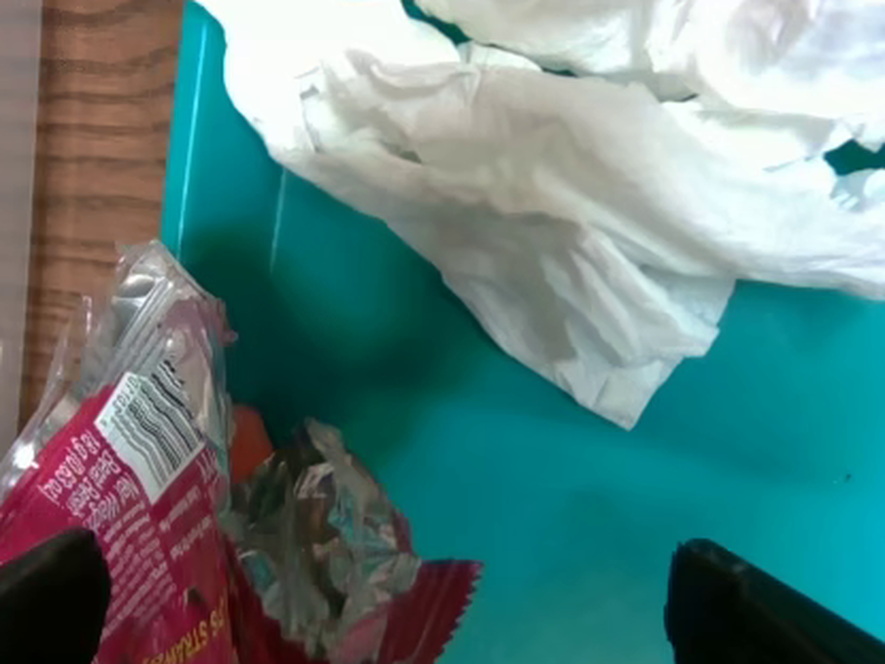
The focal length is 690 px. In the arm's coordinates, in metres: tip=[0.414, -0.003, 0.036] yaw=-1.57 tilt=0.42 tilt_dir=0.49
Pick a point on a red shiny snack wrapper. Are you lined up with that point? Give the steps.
Red shiny snack wrapper: pixel (232, 622)
Where the gripper would land: (425, 483)
Offset right in the picture ≈ -0.020 m
Offset up in the picture ≈ -0.008 m
Picture right, in the arm's axes = (cos(yaw), sin(yaw)) = (cos(-1.57), sin(-1.57)) = (0.001, -1.000)
Picture up, in the arm's axes = (-sin(yaw), cos(yaw)) = (1.000, 0.001)
Move = offset right × picture right + offset up × picture up = -0.020 × (0.001, -1.000) + (-0.008) × (1.000, 0.001) = (-0.008, 0.020) m
Goal = tip + move = (0.414, -0.003) + (-0.008, 0.020) = (0.406, 0.017) m
Distance to move = √((-0.008)² + 0.020²) = 0.022 m
Lined up (within 0.02 m)? 0.022 ≥ 0.02, so no
